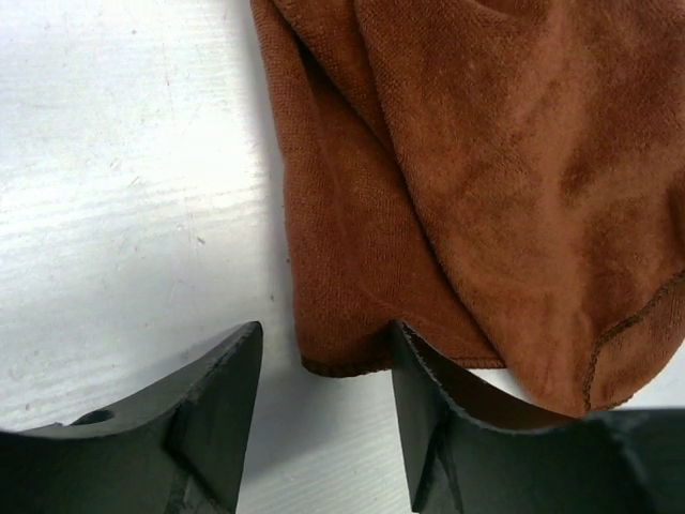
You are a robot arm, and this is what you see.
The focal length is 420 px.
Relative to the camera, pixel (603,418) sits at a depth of 3.4 centimeters.
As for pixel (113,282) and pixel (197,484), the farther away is pixel (113,282).
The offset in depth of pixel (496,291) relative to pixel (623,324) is -2.8 centimeters.
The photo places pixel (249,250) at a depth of 15.1 centimeters.
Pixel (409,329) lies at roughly 13.5 centimeters from the camera.
